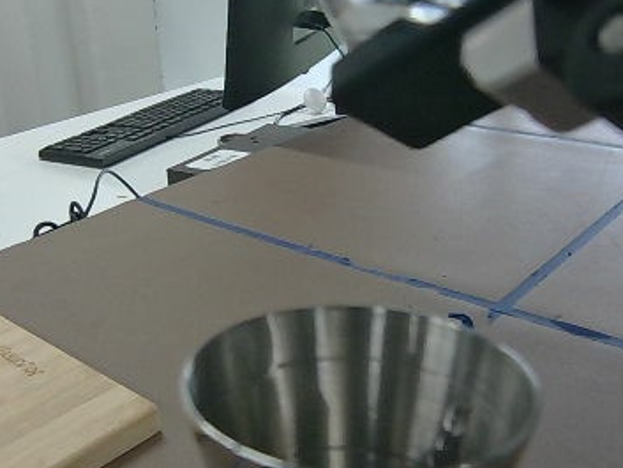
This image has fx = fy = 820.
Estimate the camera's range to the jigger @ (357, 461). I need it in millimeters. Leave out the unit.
239

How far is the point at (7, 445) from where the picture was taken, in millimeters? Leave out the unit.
430

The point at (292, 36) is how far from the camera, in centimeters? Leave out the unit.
111.7

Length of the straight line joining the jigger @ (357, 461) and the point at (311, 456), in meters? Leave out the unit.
0.014

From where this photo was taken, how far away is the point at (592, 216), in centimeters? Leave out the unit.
72.7

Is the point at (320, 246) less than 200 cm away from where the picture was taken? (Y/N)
Y.

